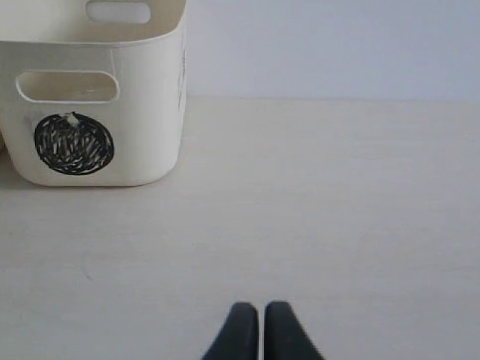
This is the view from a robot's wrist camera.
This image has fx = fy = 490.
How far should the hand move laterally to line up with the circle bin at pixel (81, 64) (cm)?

left 14.4 cm

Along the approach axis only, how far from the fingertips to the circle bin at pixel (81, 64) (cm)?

30.6 cm

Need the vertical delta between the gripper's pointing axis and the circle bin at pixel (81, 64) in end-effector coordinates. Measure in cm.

up 4.0 cm

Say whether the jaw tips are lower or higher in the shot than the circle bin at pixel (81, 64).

lower

